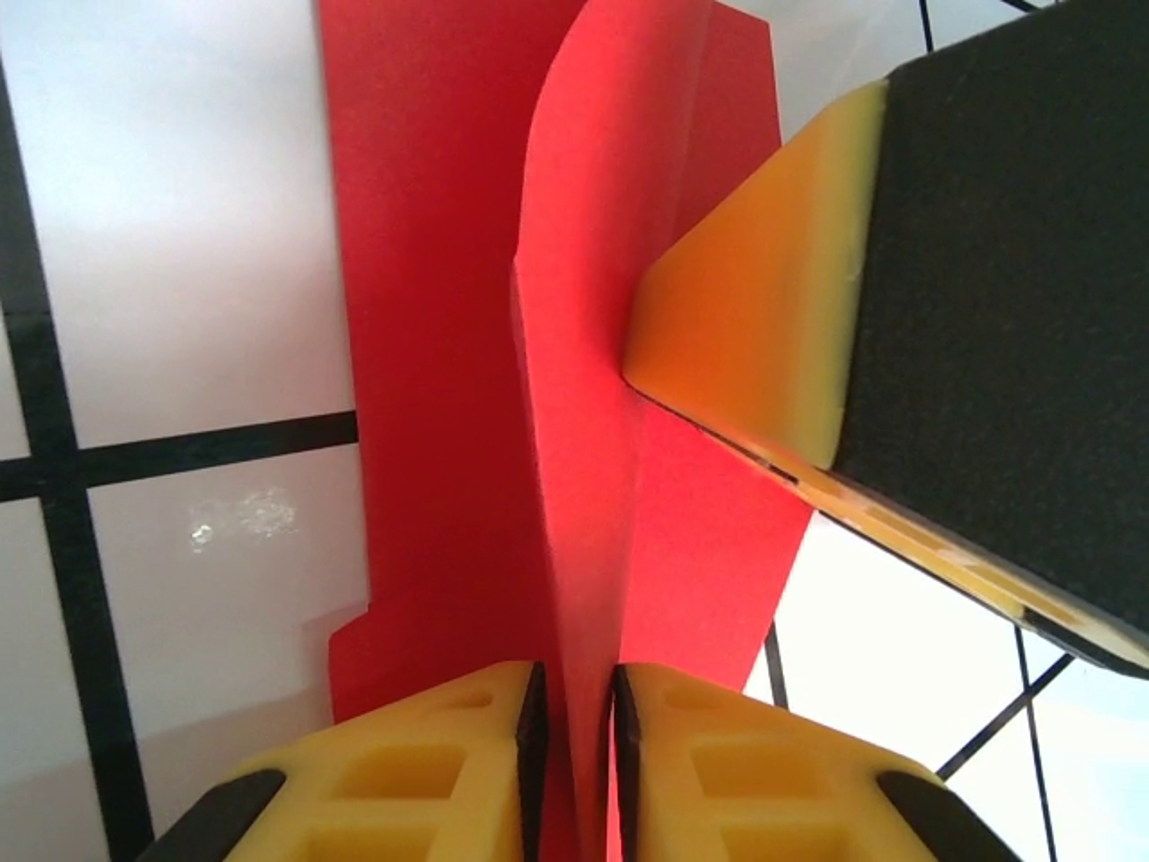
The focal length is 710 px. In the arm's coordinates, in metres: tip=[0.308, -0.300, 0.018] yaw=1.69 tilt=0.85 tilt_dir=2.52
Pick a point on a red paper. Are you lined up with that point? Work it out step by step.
Red paper: pixel (442, 358)
Where the gripper would land, going straight down: (581, 693)
Gap right in the picture ≈ -0.017 m
Gap up in the picture ≈ 0.044 m
Picture right, in the arm's axes = (cos(yaw), sin(yaw)) = (cos(1.69), sin(1.69)) = (-0.119, 0.993)
Picture up, in the arm's axes = (-sin(yaw), cos(yaw)) = (-0.993, -0.119)
Move = gap right × picture right + gap up × picture up = -0.017 × (-0.119, 0.993) + 0.044 × (-0.993, -0.119) = (-0.042, -0.022) m
Target = tip + move = (0.308, -0.300) + (-0.042, -0.022) = (0.266, -0.322) m
Distance to move = √((-0.042)² + (-0.022)²) = 0.047 m
Lined up (within 0.02 m)? 0.047 ≥ 0.02, so no
